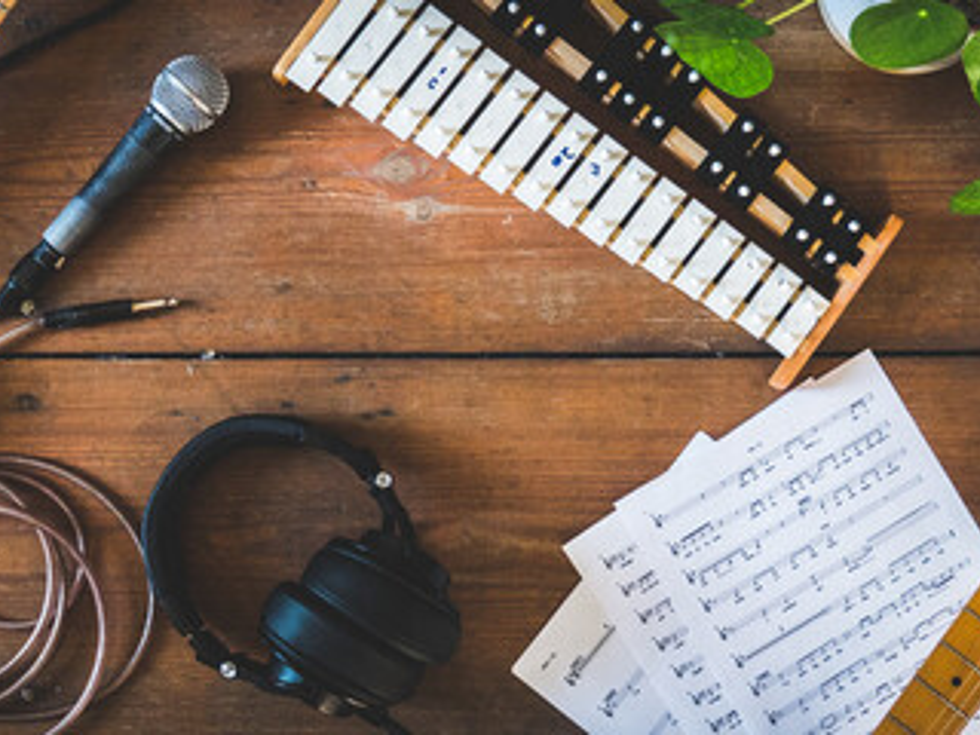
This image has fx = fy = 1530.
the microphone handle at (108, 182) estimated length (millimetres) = 106
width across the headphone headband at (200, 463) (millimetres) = 142
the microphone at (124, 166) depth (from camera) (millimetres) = 974
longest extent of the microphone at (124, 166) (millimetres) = 203
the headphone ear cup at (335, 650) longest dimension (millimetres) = 95
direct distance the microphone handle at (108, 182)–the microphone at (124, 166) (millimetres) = 14
